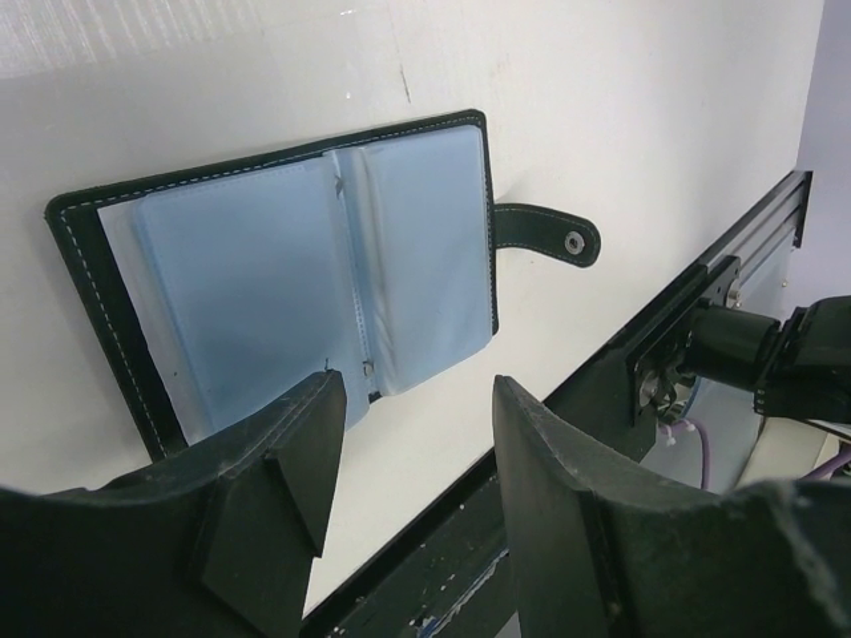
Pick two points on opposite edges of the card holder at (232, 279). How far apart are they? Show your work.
Actual size: about 17.7 cm
Opposite edges: (99, 333), (595, 228)
Size in the image = sqrt((595 - 99)^2 + (333 - 228)^2) = 507 px
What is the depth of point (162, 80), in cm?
13.4
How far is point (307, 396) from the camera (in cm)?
11.8
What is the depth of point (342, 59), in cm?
16.6
